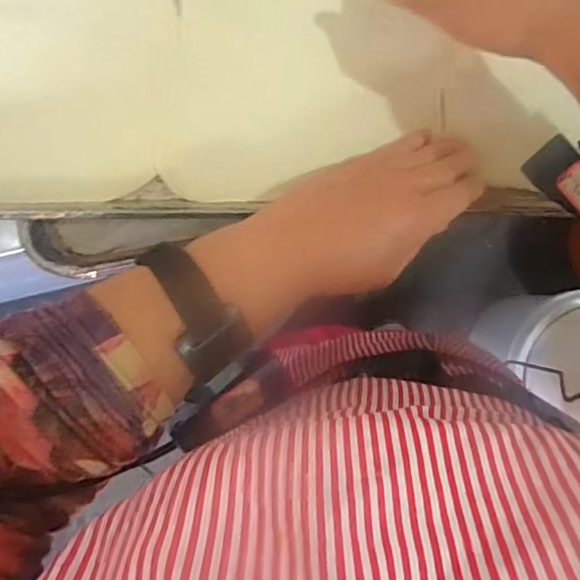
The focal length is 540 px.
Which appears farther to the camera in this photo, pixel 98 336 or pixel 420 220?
pixel 420 220

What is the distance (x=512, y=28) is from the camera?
25.6 centimetres

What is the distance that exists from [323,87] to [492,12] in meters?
0.135

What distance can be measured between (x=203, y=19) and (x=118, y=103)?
85 mm

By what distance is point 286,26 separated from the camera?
363 mm

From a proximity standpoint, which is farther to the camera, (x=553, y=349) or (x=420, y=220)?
(x=553, y=349)

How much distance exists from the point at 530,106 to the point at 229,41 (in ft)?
0.718

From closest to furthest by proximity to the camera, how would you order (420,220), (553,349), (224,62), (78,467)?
1. (78,467)
2. (420,220)
3. (224,62)
4. (553,349)

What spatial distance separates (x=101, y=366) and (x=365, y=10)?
0.929 feet

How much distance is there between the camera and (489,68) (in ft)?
1.162

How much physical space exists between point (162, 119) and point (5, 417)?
0.702 feet

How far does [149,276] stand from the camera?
0.959 feet

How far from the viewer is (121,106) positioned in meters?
0.379

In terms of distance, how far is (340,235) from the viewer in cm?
30.2

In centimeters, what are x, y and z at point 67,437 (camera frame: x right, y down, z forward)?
(-9.5, 6.1, 26.3)

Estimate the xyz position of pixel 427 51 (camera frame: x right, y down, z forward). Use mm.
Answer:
(97, -168, 355)

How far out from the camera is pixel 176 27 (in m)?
0.370

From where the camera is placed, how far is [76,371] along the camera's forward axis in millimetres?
262

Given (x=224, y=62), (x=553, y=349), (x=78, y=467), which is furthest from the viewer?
(x=553, y=349)

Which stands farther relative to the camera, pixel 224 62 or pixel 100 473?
pixel 224 62

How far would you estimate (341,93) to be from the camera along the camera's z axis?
1.193ft

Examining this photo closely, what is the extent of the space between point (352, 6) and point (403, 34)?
1.64 inches

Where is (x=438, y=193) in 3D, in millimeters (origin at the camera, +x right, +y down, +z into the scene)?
(92, -60, 324)
